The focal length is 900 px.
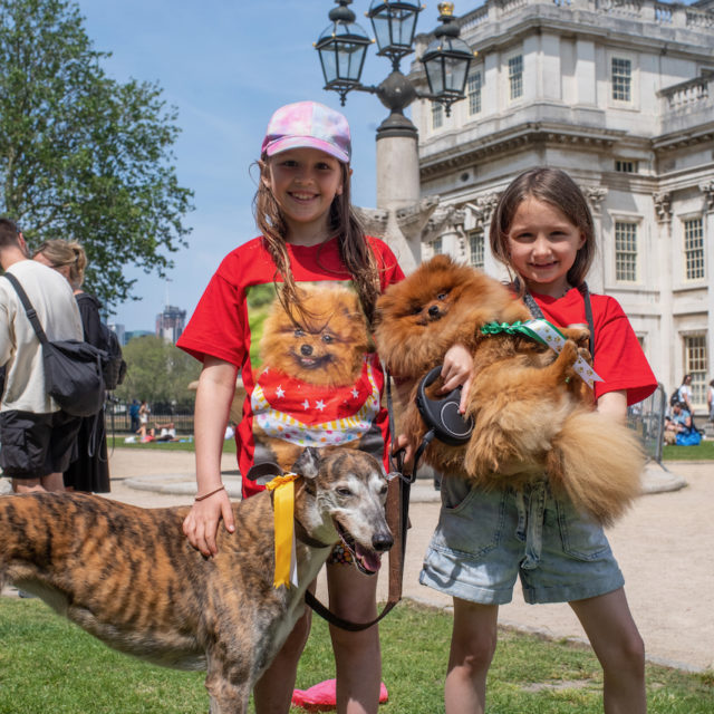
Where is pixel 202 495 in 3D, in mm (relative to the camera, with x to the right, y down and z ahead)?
(-576, 518, 3371)

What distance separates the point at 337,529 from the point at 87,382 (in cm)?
360

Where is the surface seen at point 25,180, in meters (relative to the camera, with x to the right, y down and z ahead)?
(-14.00, -7.46, 38.16)

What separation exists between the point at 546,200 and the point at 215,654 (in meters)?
2.13

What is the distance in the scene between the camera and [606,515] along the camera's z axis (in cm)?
316

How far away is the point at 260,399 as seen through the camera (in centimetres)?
349

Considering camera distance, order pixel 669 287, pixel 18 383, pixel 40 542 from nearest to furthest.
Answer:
pixel 40 542 < pixel 18 383 < pixel 669 287

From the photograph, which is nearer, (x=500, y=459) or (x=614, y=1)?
(x=500, y=459)

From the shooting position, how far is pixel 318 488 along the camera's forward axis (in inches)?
124

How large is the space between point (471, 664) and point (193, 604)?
109cm

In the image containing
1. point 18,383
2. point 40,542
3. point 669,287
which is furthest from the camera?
point 669,287

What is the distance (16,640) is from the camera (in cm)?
579

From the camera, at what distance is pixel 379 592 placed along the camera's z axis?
7426mm

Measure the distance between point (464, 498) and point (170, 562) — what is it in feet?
3.69

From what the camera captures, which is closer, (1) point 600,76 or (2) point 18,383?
(2) point 18,383

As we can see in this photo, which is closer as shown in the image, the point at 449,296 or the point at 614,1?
the point at 449,296

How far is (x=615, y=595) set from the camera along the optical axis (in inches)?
134

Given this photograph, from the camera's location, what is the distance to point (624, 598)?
3451 mm

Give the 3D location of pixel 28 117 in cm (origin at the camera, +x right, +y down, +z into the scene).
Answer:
(-1361, -991, 3747)

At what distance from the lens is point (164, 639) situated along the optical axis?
327 centimetres

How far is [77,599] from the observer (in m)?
3.23

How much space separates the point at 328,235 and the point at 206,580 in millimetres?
1479

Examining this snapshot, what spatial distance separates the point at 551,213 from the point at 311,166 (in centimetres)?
98
